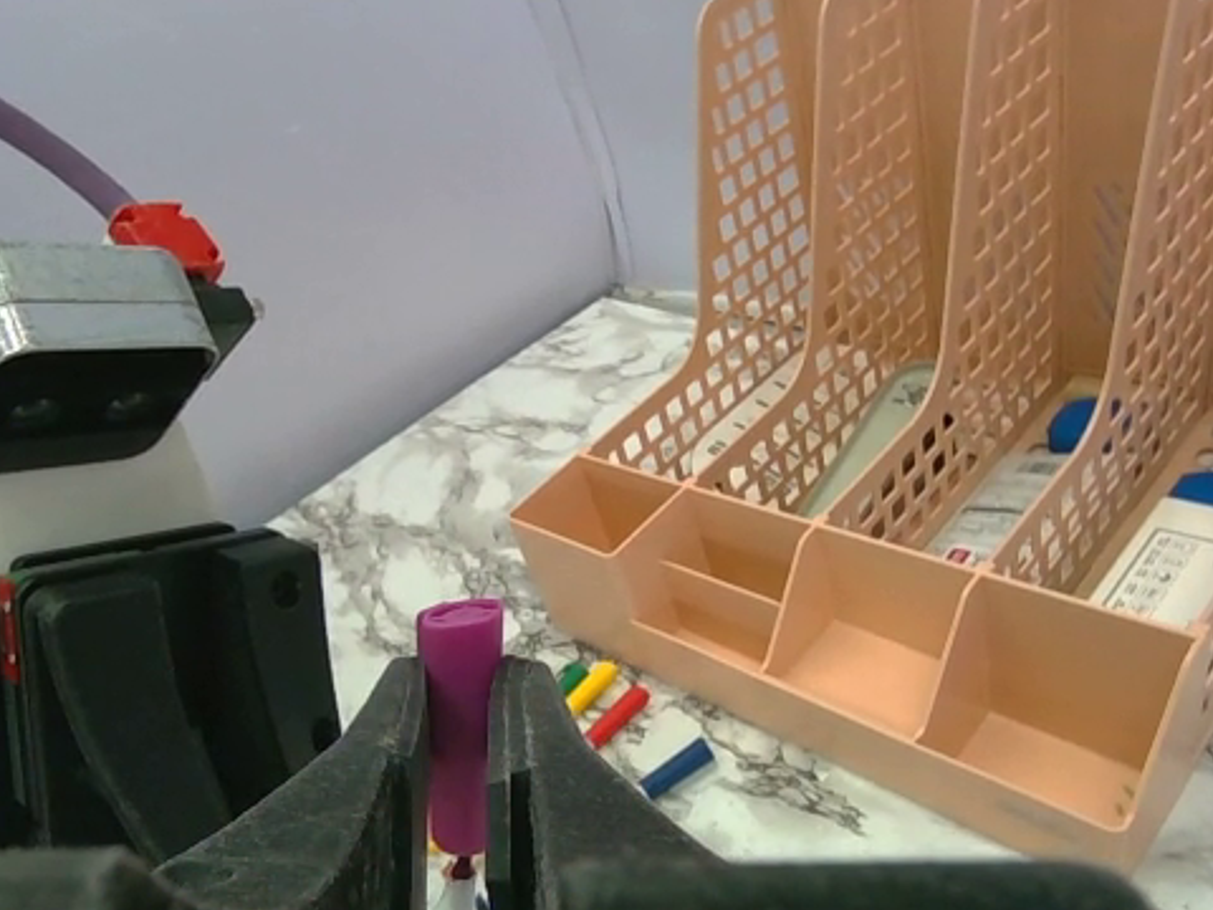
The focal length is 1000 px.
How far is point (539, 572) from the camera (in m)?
0.571
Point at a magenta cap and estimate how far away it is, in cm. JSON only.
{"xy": [456, 635], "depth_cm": 13.8}
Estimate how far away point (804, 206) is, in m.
0.653
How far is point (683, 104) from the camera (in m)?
0.789
